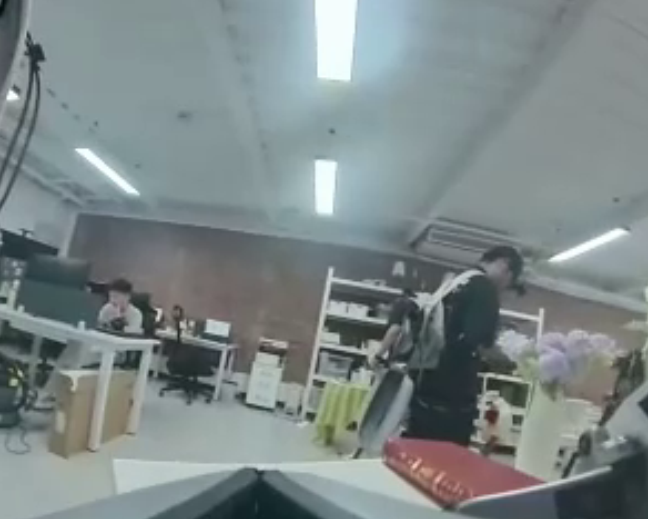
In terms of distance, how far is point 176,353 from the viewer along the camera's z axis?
3837 millimetres

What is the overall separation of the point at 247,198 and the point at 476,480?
4829 mm

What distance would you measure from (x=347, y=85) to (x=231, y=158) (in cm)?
177.9

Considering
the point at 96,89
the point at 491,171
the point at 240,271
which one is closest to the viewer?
the point at 96,89

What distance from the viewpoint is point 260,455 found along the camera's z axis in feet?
7.88

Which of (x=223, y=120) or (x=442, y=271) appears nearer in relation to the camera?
(x=223, y=120)

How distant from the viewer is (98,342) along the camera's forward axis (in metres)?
1.71

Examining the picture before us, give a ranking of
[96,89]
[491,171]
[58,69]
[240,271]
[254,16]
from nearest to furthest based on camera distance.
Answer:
[254,16] → [58,69] → [96,89] → [491,171] → [240,271]

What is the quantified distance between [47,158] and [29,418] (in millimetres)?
3767

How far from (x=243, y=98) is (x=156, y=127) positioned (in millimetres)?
1233

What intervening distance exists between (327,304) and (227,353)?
1584 millimetres

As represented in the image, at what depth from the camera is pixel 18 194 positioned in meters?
3.81

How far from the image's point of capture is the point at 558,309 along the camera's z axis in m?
4.82

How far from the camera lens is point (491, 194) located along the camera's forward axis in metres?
3.75

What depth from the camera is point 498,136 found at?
255.5 centimetres

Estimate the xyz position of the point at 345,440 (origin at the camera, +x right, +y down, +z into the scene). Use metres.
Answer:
(0.257, 1.745, 3.005)

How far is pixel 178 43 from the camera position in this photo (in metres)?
2.19

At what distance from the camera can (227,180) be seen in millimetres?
4408

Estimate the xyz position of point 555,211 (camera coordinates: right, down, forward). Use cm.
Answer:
(273.5, -61.6, 375.6)

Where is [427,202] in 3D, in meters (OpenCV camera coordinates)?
(1.293, -0.716, 4.276)

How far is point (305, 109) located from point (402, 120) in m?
0.84

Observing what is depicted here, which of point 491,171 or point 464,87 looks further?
point 491,171

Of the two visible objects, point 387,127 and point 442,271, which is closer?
point 387,127
